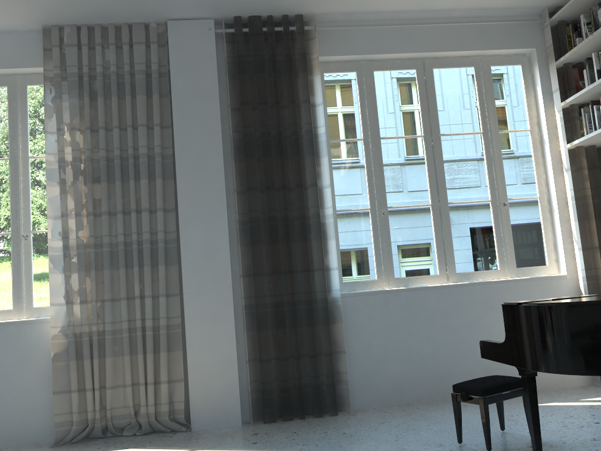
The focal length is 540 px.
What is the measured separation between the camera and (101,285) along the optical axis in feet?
13.5

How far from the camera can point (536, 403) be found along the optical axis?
2.54 meters

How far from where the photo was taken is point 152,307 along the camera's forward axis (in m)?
4.06

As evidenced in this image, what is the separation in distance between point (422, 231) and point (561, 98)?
1.70 meters

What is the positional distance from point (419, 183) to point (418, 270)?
2.44 ft

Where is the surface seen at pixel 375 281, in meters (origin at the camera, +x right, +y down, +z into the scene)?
(0.63, 0.47, 4.48)

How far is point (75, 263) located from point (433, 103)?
3.25 metres

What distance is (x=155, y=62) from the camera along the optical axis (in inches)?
171

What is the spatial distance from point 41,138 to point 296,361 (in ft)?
8.94

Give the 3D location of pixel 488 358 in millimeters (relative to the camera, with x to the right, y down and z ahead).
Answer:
(981, 695, 2802)

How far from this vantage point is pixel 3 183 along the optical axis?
429 cm

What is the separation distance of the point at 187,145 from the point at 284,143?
79 centimetres

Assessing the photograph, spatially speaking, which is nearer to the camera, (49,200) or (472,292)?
(49,200)

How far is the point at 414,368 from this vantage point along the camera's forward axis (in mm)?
4317

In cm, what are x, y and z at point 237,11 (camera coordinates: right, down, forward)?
(-50, -172, 436)

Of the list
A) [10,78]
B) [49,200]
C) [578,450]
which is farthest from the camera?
[10,78]

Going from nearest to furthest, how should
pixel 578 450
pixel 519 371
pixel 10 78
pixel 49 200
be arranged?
pixel 519 371
pixel 578 450
pixel 49 200
pixel 10 78

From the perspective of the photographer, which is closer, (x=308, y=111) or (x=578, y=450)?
(x=578, y=450)

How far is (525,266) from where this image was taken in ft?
15.2

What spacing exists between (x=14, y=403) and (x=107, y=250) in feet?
4.33

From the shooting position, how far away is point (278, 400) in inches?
164

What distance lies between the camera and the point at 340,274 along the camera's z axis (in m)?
4.45

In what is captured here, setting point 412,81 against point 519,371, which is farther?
point 412,81
